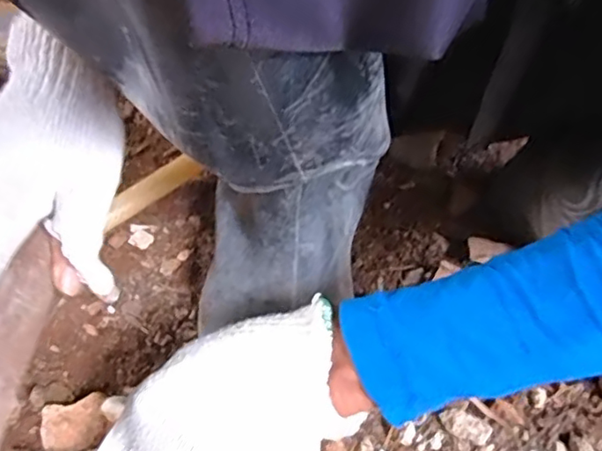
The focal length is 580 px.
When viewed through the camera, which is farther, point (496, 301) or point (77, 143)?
point (77, 143)

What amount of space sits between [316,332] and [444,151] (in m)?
0.266

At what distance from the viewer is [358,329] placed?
0.967 ft

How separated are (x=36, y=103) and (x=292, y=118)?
0.466 feet

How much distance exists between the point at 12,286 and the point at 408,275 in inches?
11.54

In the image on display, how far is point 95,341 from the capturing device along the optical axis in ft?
1.292

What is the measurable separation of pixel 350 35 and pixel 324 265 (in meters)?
0.172

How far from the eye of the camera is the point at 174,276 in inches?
17.21

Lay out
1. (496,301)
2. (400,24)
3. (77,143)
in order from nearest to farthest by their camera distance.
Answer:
(400,24), (496,301), (77,143)

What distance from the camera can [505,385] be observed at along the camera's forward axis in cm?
27.8

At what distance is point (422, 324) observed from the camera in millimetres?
284

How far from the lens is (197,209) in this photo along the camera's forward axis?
47.4cm

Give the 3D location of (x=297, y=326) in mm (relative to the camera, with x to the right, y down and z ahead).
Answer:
(-3, 54, 307)

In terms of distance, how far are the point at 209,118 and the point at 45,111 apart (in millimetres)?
104

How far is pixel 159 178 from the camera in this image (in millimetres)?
456

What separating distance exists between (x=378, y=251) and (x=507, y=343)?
21.1 centimetres

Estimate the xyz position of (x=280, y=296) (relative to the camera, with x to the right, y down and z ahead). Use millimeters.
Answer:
(-14, 46, 368)

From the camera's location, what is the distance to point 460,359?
0.278m

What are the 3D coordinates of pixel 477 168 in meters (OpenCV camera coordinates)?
(0.140, -0.043, 0.533)

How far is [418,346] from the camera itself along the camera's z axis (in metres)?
0.283

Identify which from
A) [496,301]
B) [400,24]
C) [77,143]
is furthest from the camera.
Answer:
[77,143]

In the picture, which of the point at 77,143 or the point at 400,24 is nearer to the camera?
the point at 400,24
